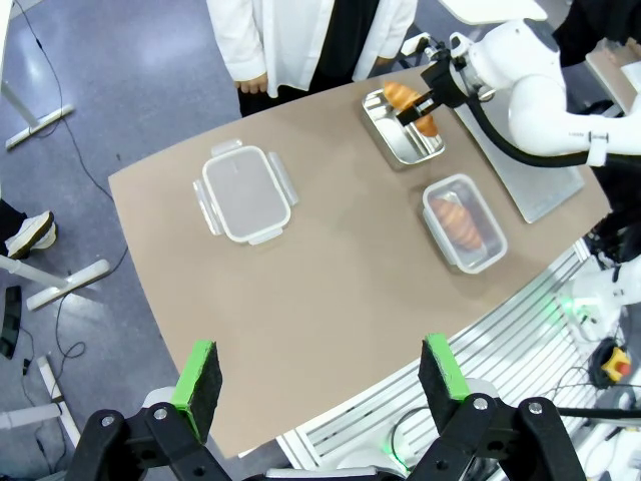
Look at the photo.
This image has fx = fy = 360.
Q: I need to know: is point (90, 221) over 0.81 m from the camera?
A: Yes.
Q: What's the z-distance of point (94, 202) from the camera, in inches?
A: I'd say 59.4 in.
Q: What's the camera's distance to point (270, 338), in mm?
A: Point (270, 338) sits about 623 mm away.
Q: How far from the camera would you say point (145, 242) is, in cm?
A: About 63.6 cm from the camera.
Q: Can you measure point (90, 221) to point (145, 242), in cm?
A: 113.9 cm or so.
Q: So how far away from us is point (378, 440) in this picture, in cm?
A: Looks like 71.9 cm.
